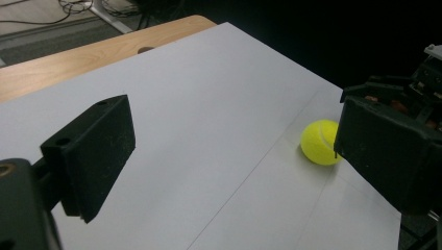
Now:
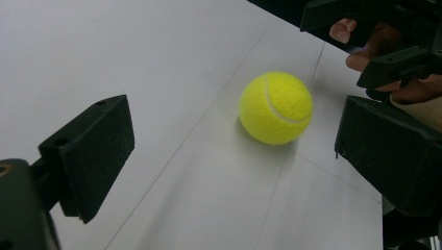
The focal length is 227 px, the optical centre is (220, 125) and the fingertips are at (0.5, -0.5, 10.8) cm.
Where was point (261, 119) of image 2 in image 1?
[316, 146]
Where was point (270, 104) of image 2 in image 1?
[322, 138]
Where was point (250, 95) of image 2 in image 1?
[309, 131]
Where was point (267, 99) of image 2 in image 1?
[320, 135]
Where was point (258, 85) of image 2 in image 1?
[314, 126]
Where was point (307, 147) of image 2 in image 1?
[344, 172]
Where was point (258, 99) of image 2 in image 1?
[314, 134]
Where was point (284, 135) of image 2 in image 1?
[329, 158]
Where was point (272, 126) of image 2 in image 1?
[322, 151]
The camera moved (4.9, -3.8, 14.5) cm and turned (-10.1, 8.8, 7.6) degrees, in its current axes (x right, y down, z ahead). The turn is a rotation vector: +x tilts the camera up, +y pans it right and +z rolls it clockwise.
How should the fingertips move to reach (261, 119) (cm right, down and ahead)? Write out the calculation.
In image 1: (316, 146)
Lens distortion: small
Without the rotation = (316, 146) rotated by (10.1, -8.8, -7.6) degrees = (277, 96)
Disparity in y = 96 - 119 = -23 px
Pixels from centre = 96 - 125 = -29 px
Depth = (focal length × move down - pixels from centre × move ahead) / disparity = (227 × (-3.8) - (-29) × 14.5) / (-23) = (-862.6 - (-420.5)) / (-23) = -442.1 / (-23) = 19.2 cm
Right of the camera = (x - centre x) × depth / focal length = (261 - 220) × 19.2 / 227 = 3.5 cm
Down from the camera = (y - centre y) × depth / focal length = (119 - 125) × 19.2 / 227 = -0.5 cm
From the fingertips = (right, down, depth) - fingertips = (3.5, -0.5, 19.2) - (0.5, -0.5, 10.8) = (3.0, 0.0, 8.4) cm
Between the fingers? no
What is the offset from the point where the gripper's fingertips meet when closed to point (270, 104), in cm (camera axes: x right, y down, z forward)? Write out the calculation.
In image 1: (322, 138)
Lens distortion: small
Without the rotation = (322, 138) rotated by (10.1, -8.8, -7.6) degrees = (282, 87)
Disparity in y = 87 - 104 = -17 px
Pixels from centre = 87 - 125 = -38 px
Depth = (focal length × move down - pixels from centre × move ahead) / disparity = (227 × (-3.8) - (-38) × 14.5) / (-17) = (-862.6 - (-551)) / (-17) = -311.6 / (-17) = 18.3 cm
Right of the camera = (x - centre x) × depth / focal length = (270 - 220) × 18.3 / 227 = 4.0 cm
Down from the camera = (y - centre y) × depth / focal length = (104 - 125) × 18.3 / 227 = -1.7 cm
From the fingertips = (right, down, depth) - fingertips = (4.0, -1.7, 18.3) - (0.5, -0.5, 10.8) = (3.5, -1.2, 7.5) cm
Between the fingers? no
